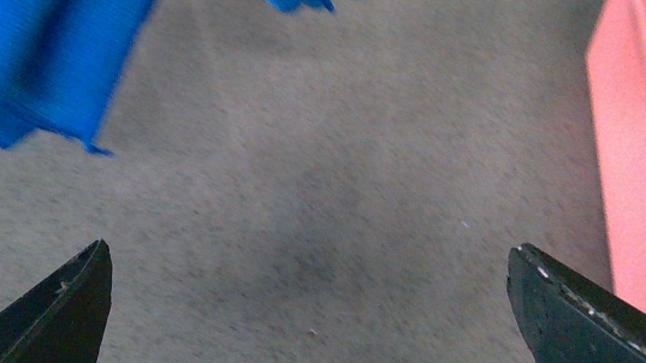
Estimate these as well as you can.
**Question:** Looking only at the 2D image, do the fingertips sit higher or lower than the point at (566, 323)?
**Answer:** higher

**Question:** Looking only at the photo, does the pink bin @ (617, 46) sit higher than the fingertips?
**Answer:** yes

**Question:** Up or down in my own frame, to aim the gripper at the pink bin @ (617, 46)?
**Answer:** down

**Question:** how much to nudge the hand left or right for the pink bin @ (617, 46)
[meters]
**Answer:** 0.252 right

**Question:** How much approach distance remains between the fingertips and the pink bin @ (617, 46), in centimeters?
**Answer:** 26.3

